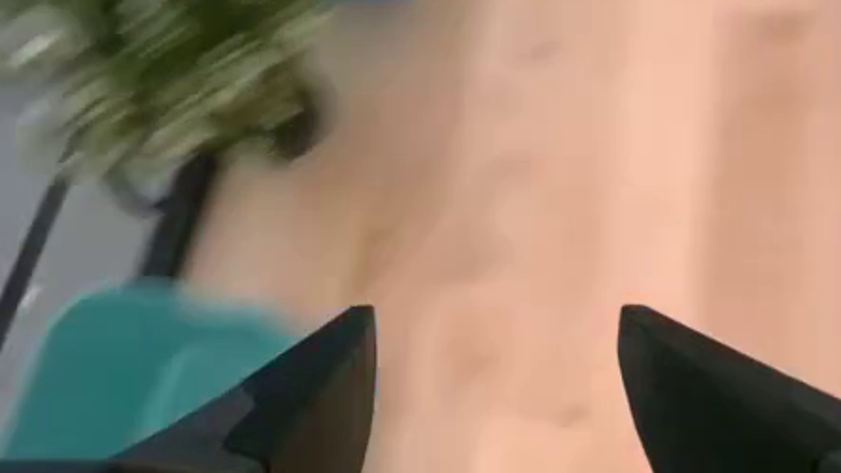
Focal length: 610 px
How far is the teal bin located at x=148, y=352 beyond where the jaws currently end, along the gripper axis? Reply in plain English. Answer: In the pointing direction, the distance still to close between the jaws and the teal bin located at x=148, y=352 is 202 mm.
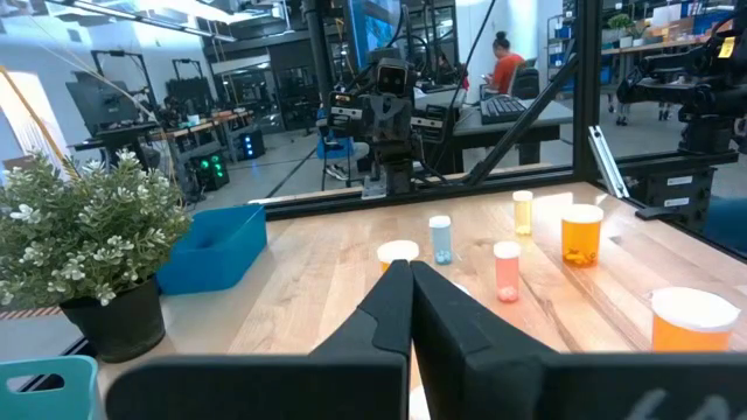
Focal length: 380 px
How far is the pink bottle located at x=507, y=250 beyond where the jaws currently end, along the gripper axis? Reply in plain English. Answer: In the pointing direction, the distance still to close between the jaws and the pink bottle located at x=507, y=250 is 256 mm.
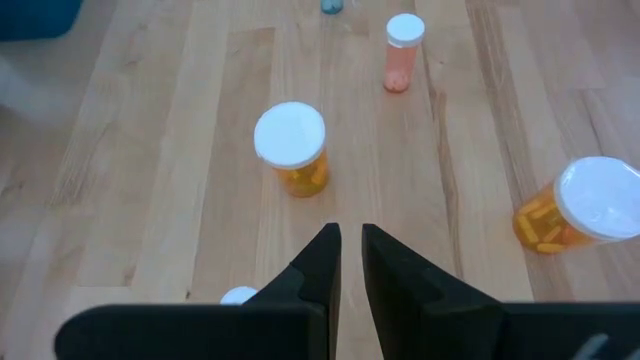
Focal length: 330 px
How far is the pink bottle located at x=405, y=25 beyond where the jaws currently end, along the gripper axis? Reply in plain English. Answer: In the pointing direction, the distance still to close between the jaws and the pink bottle located at x=405, y=25 is 156 mm.
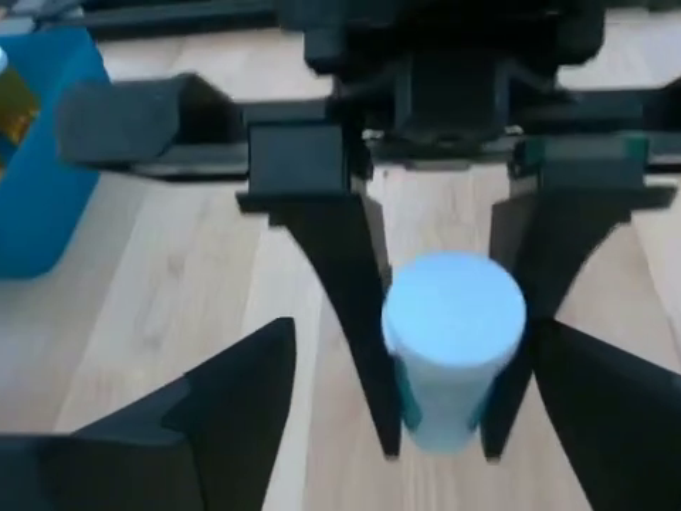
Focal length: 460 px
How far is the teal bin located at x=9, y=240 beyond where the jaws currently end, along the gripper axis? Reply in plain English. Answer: In the pointing direction, the distance still to close between the jaws and the teal bin located at x=9, y=240 is 161 mm.
